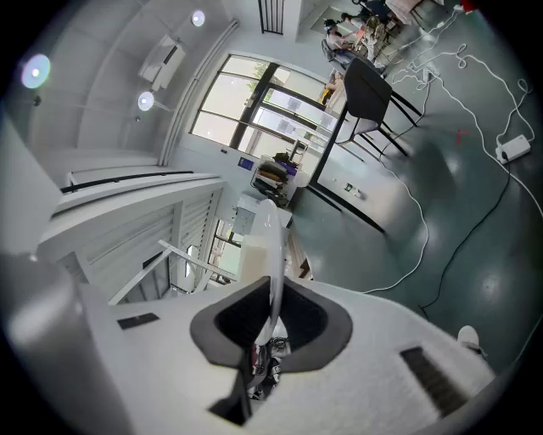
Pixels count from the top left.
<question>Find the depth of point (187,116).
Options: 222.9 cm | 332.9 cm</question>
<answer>332.9 cm</answer>
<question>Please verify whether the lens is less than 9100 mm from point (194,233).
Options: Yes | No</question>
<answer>Yes</answer>
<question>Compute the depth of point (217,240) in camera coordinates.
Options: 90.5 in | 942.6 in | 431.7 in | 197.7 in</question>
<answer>197.7 in</answer>
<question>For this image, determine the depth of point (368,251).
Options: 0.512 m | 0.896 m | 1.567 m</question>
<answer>0.896 m</answer>
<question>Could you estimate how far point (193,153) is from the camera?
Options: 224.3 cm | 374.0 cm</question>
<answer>374.0 cm</answer>
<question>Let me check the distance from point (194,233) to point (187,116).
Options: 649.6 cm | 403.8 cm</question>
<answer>403.8 cm</answer>
